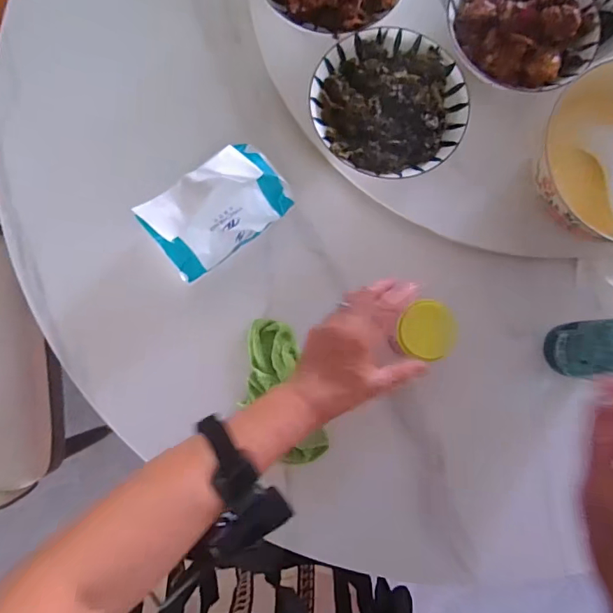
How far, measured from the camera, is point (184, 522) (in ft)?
1.108

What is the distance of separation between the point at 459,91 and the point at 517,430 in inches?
15.85

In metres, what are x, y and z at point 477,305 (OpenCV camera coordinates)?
(0.215, -0.004, 0.575)

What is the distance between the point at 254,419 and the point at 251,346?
0.151 meters

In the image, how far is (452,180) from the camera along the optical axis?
1.843 feet

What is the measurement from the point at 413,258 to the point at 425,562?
360mm

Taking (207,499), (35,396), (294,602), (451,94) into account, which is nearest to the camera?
(207,499)

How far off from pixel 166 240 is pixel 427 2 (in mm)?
451

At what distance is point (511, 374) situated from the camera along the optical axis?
567mm

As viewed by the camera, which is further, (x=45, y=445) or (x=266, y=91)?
(x=45, y=445)

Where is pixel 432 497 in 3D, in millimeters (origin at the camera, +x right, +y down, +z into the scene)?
(149, 223, 553)

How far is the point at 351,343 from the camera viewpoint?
415 millimetres

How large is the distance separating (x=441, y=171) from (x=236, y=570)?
0.639 metres

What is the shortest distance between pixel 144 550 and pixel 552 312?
512mm

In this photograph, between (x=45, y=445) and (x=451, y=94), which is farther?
(x=45, y=445)

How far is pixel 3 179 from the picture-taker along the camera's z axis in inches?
21.58

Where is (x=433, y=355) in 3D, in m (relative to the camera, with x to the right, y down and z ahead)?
(0.136, 0.051, 0.493)

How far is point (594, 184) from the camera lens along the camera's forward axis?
487mm

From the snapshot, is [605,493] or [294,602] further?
[294,602]

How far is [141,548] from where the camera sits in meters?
0.316

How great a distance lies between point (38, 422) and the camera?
864 millimetres

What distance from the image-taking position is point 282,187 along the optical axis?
50.8 centimetres

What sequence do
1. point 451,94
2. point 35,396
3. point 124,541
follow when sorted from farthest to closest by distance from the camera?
point 35,396, point 451,94, point 124,541
